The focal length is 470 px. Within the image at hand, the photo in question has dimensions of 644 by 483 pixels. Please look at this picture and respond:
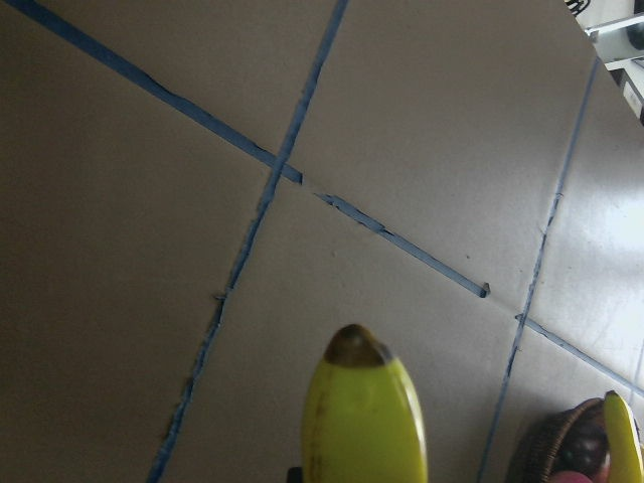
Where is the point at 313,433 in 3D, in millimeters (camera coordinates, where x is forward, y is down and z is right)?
(130, 52, -3)

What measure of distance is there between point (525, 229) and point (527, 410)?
9.35 inches

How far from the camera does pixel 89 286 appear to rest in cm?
29.3

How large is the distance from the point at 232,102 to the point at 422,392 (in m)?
0.341

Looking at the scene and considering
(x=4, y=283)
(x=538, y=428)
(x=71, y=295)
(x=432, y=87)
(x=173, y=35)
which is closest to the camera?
(x=4, y=283)

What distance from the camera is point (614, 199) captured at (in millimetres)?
725

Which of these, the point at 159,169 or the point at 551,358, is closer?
the point at 159,169

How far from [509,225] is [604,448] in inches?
12.87

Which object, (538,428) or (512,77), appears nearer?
(512,77)

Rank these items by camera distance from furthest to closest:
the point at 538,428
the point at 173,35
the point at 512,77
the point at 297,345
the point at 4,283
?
the point at 538,428, the point at 512,77, the point at 297,345, the point at 173,35, the point at 4,283

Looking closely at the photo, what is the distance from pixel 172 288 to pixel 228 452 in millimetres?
137

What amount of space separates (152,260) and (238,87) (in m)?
0.140

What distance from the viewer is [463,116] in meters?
0.495

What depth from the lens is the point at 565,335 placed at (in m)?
0.659

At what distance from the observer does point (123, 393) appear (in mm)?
310

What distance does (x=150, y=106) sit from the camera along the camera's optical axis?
0.307 m

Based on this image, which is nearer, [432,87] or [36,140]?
[36,140]

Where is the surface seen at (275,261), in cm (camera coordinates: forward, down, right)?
(37.2, 1.3, -3.8)

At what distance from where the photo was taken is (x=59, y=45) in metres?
0.275

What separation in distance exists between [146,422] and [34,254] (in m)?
0.134

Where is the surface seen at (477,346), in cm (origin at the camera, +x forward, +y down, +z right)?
(53.9, 11.8, 17.8)

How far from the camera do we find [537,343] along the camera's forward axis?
24.28 inches

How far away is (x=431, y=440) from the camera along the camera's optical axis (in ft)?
1.641
